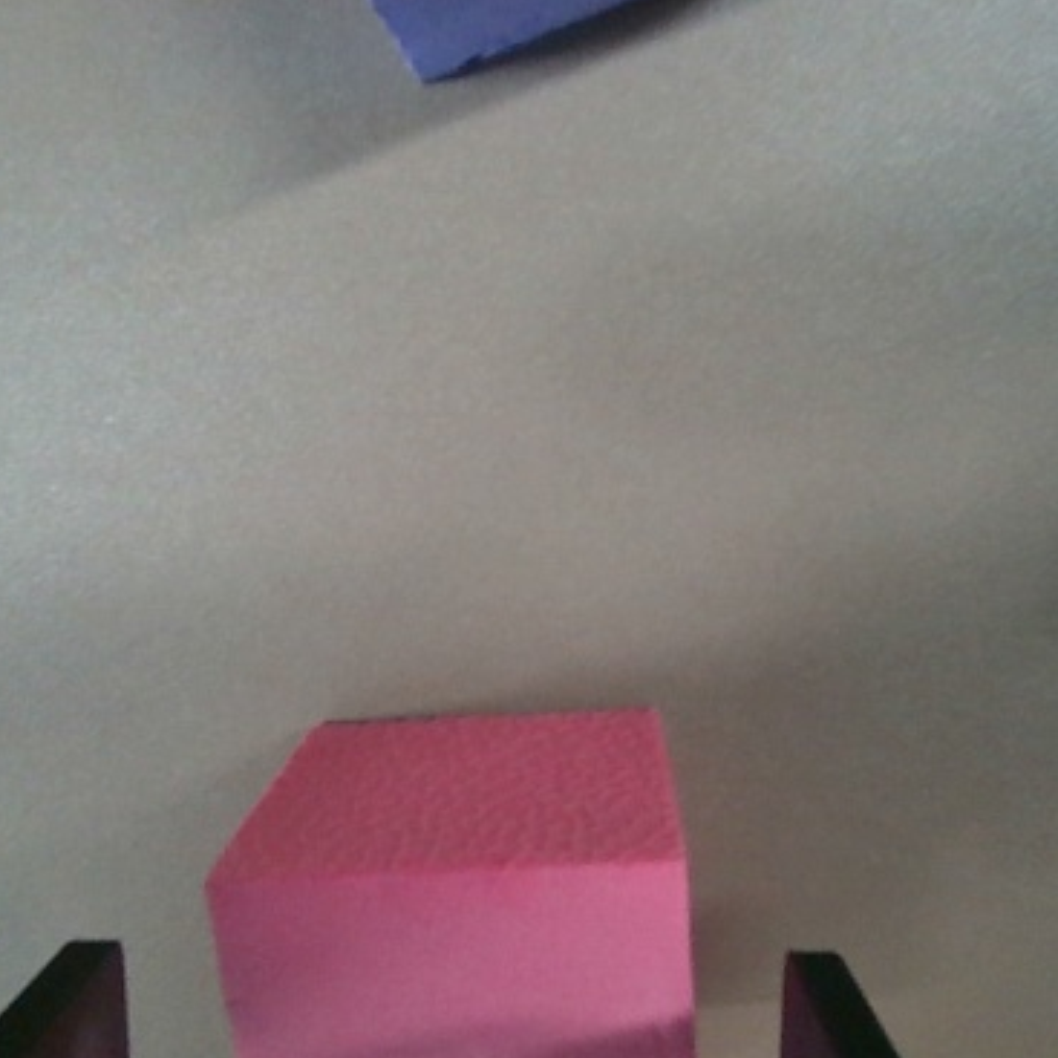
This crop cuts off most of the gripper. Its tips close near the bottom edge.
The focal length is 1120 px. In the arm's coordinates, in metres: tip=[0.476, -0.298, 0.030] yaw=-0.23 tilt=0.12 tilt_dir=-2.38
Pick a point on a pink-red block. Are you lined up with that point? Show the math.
Pink-red block: at (454, 975)
Going straight down, the gripper lands at: (454, 1008)
Offset right in the picture ≈ 0.003 m
Offset up in the picture ≈ 0.020 m
Picture right, in the arm's axes = (cos(yaw), sin(yaw)) = (cos(-0.23), sin(-0.23)) = (0.974, -0.228)
Picture up, in the arm's axes = (-sin(yaw), cos(yaw)) = (0.228, 0.974)
Move = offset right × picture right + offset up × picture up = 0.003 × (0.974, -0.228) + 0.020 × (0.228, 0.974) = (0.007, 0.019) m
Target = tip + move = (0.476, -0.298) + (0.007, 0.019) = (0.483, -0.279) m
Distance to move = √(0.007² + 0.019²) = 0.02025 m
Lined up (within 0.02 m)? 0.02025 ≥ 0.02, so no
